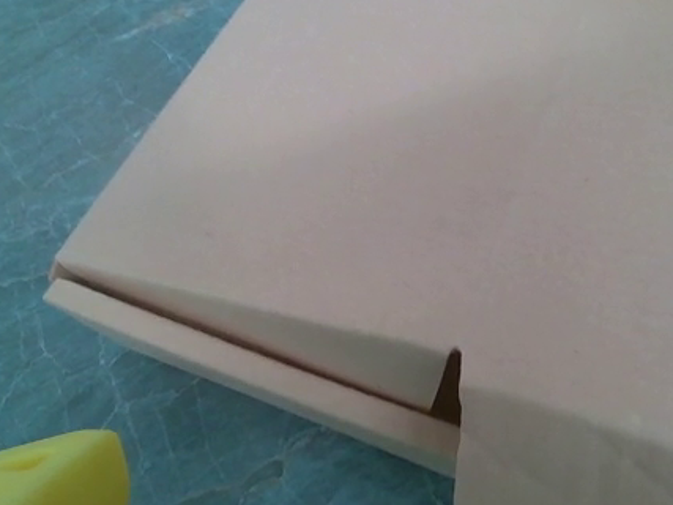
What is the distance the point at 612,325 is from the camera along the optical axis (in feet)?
0.282

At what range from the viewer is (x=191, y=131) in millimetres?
150

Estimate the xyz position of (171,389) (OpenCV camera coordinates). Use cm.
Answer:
(-4.3, 3.6, 16.7)

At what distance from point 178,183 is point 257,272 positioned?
1.42 inches

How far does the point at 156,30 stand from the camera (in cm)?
24.4

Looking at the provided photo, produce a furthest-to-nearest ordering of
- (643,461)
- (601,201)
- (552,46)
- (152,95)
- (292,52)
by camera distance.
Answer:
1. (152,95)
2. (292,52)
3. (552,46)
4. (601,201)
5. (643,461)

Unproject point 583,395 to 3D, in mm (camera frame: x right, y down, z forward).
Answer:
(34, 19, 82)

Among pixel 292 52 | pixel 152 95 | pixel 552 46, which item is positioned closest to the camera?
pixel 552 46

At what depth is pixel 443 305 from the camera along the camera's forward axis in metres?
0.099

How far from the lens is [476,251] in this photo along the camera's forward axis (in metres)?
0.102

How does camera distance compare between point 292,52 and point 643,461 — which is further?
point 292,52

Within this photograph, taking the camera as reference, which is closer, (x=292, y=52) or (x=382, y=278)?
(x=382, y=278)

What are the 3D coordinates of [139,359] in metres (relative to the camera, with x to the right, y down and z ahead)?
(-0.053, 0.029, 0.174)

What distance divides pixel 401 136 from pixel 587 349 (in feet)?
0.187

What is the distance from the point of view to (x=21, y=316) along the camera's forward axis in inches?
7.44

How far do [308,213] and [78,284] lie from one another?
56 mm

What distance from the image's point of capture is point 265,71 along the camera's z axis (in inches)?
6.00

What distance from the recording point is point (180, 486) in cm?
15.4

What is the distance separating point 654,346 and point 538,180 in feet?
0.117

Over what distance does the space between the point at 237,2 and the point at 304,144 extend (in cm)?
13.9

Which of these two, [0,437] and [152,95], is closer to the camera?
[0,437]

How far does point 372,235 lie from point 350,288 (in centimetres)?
1.1

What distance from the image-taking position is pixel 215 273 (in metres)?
0.121
